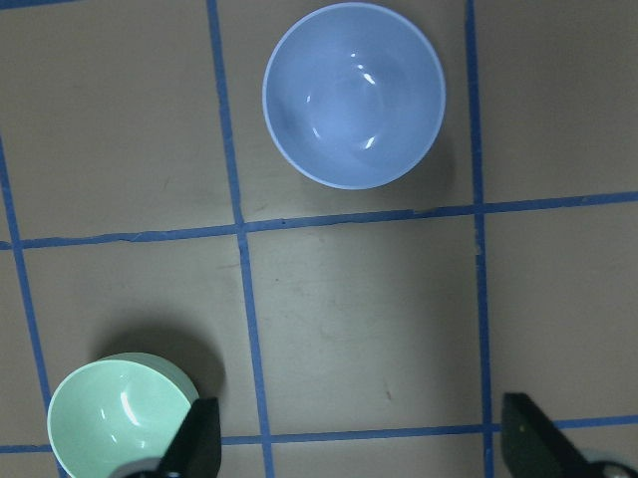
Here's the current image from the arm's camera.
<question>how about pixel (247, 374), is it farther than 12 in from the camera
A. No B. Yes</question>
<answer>B. Yes</answer>
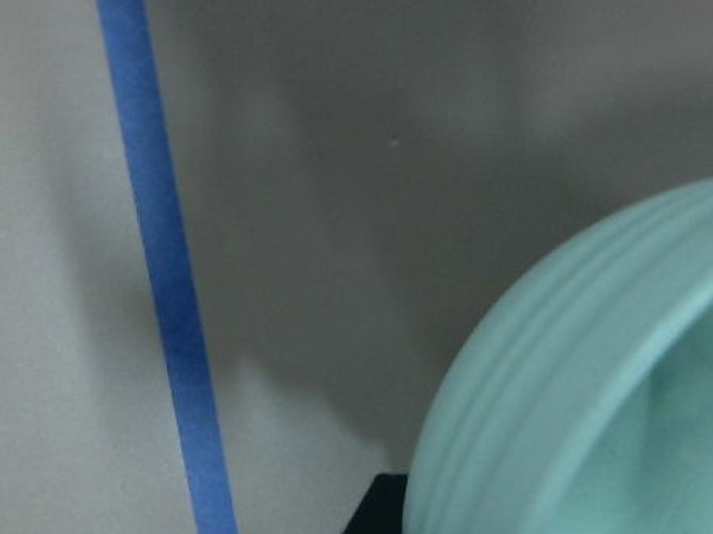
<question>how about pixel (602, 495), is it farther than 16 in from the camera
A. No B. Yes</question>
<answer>A. No</answer>
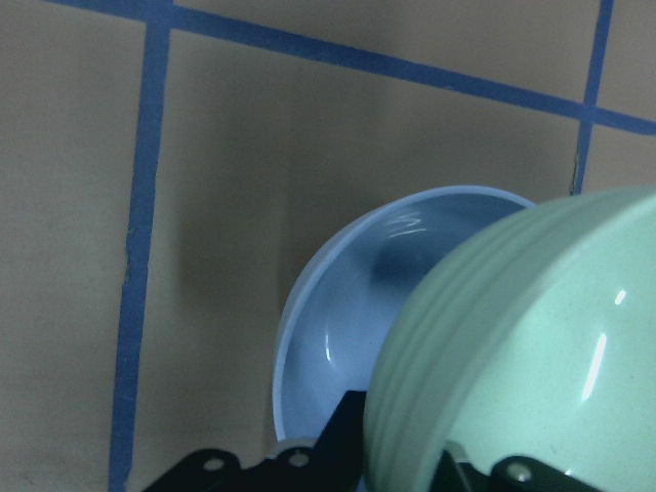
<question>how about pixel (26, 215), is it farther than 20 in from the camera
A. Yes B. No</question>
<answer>B. No</answer>
